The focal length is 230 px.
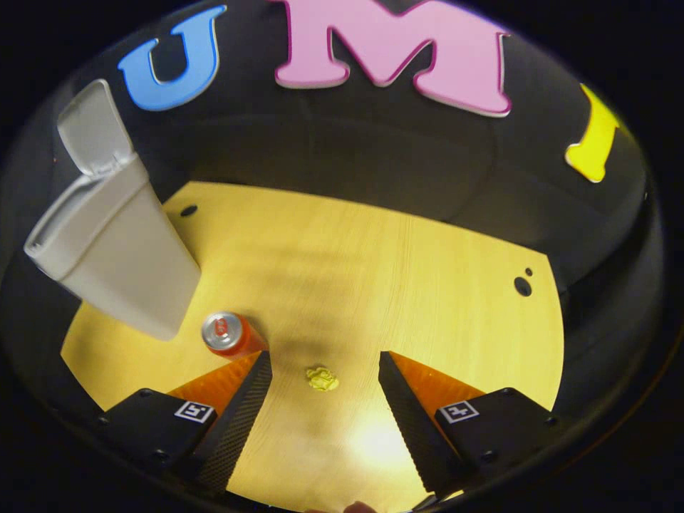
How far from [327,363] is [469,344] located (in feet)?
0.78

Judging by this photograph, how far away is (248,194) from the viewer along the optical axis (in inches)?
23.02

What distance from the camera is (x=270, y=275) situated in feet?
1.37

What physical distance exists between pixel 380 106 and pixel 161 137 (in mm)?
493

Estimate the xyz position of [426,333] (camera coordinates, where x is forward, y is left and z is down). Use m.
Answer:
(0.329, -0.137, 0.138)

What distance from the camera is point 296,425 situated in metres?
0.24

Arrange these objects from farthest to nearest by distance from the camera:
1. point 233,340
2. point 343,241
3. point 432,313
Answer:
point 343,241
point 432,313
point 233,340

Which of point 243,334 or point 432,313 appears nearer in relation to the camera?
point 243,334

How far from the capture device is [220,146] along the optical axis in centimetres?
39.5

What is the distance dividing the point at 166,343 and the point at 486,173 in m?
0.72

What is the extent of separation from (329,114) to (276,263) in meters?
0.34

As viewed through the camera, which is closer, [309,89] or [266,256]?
[309,89]

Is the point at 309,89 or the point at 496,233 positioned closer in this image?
the point at 309,89

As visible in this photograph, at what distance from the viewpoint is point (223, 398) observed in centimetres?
7.6

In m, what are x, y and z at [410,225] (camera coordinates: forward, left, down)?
(0.475, -0.149, -0.076)

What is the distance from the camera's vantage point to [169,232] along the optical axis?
30.0cm

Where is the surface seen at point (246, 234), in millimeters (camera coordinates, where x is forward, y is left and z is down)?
(493, 221, -58)

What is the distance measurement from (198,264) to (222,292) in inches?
4.67

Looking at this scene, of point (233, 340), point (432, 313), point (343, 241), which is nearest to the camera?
point (233, 340)

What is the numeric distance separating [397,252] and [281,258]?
0.23m

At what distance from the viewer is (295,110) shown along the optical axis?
1.099ft

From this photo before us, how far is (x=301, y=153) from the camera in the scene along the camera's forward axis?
1.424 ft

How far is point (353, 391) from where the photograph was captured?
27.5 centimetres
